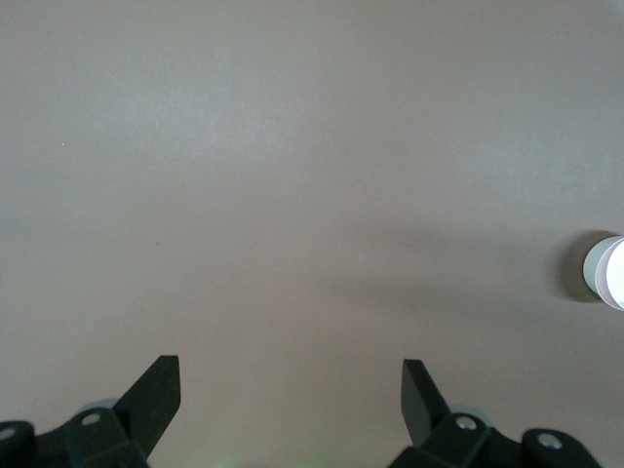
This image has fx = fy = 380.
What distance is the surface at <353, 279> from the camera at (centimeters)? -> I'd say 62.0 cm.
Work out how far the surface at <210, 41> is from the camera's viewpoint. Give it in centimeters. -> Roughly 55.8 cm from the viewpoint.
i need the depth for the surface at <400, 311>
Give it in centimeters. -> Looks like 62.7 cm.
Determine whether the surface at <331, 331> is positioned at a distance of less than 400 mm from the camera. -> no
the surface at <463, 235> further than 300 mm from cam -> yes
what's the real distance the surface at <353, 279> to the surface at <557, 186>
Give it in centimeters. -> 35.2 cm
